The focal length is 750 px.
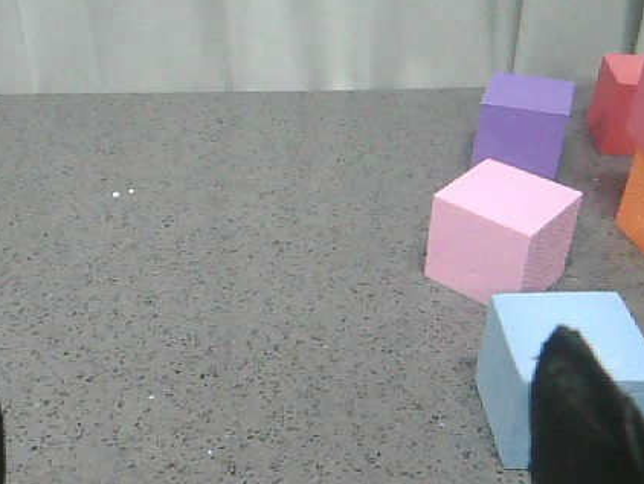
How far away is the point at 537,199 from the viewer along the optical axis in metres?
0.43

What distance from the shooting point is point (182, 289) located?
457 mm

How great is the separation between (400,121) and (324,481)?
1.253 ft

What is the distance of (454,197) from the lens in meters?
0.43

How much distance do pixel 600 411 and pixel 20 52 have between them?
0.69 meters

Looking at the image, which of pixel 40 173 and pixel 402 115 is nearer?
pixel 40 173

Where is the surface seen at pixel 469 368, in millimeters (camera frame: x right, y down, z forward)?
(79, 68, 407)

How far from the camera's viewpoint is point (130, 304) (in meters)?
0.45

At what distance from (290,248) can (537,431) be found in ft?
1.31

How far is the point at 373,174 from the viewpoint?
0.58 m

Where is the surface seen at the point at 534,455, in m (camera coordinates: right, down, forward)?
(0.028, 0.029, 0.102)

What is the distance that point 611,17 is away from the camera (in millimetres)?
684

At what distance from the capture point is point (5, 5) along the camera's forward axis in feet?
2.14

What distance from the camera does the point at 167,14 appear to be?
26.26 inches

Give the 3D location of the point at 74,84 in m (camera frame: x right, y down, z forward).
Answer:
(-0.232, -0.147, 0.695)

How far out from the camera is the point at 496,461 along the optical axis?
0.36 metres

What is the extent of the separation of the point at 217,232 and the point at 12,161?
0.20 m

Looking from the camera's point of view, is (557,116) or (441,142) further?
(441,142)

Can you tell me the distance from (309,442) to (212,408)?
0.05 metres

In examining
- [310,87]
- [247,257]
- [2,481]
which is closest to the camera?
[2,481]

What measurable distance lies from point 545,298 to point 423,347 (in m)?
0.08

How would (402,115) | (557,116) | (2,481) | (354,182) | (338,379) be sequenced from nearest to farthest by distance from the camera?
(2,481), (338,379), (557,116), (354,182), (402,115)
